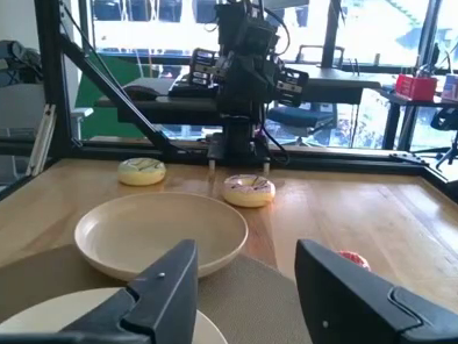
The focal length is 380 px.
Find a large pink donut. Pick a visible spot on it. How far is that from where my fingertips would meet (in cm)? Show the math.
Where the fingertips would meet: pixel (253, 252), depth ≈ 10.9 cm
Large pink donut: pixel (248, 188), depth ≈ 57.9 cm
Forward = object depth - fingertip depth = 57.9 - 10.9 = 47.0 cm
Right of the fingertips ≈ 3.7 cm
Down from the fingertips ≈ -1.8 cm
Distance = sqrt(forward^2 + right^2 + down^2) = sqrt(47.0^2 + 3.7^2 + (-1.8)^2) = 47.2 cm
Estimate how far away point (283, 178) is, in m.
0.707
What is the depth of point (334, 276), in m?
0.079
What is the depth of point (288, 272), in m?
0.410
